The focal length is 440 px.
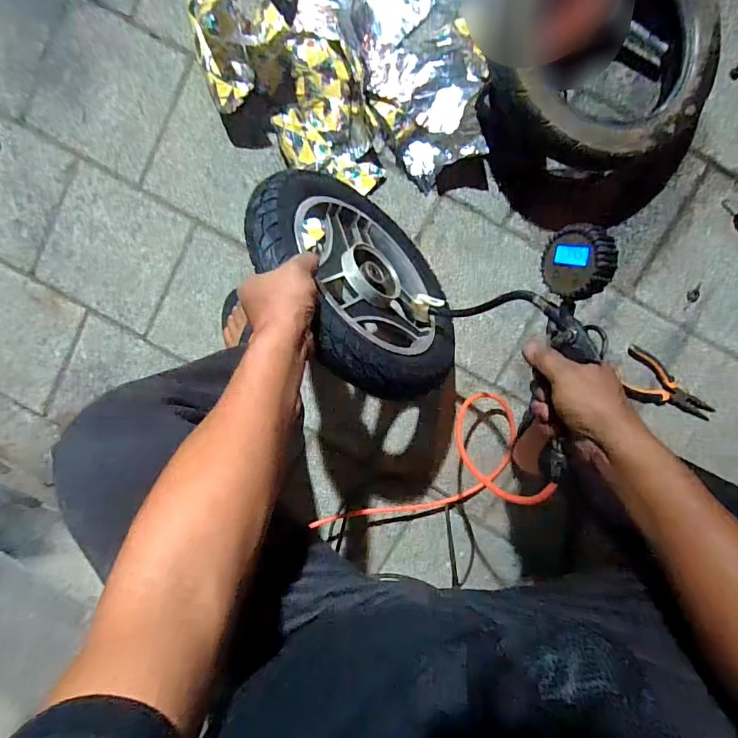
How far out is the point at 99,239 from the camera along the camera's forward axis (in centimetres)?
84.2

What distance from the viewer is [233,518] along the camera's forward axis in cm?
32.3

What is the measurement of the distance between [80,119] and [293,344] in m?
0.742

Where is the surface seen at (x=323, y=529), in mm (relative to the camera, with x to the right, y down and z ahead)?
(-89, 322, 869)

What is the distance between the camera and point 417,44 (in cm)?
72.2

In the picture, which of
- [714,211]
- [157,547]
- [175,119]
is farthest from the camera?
[175,119]

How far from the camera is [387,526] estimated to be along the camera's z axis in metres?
0.858

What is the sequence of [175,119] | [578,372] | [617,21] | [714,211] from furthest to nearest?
1. [175,119]
2. [714,211]
3. [617,21]
4. [578,372]

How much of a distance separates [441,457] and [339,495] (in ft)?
0.713

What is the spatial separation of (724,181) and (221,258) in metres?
0.883

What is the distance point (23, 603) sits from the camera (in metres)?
0.766

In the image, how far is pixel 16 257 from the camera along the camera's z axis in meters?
0.861

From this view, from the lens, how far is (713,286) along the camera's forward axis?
2.416 feet

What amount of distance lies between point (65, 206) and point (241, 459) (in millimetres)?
771

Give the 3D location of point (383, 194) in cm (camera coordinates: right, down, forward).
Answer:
(2.7, -30.6, 77.3)

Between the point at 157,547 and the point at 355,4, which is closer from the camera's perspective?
the point at 157,547

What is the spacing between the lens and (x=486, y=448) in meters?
0.813

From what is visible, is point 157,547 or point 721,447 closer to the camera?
point 157,547

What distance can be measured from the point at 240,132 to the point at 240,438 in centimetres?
65.7

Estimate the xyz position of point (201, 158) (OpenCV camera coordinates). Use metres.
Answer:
(-0.304, -0.381, 0.804)

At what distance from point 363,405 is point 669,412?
0.558m

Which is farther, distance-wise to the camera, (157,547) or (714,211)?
(714,211)

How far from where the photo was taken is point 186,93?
788mm
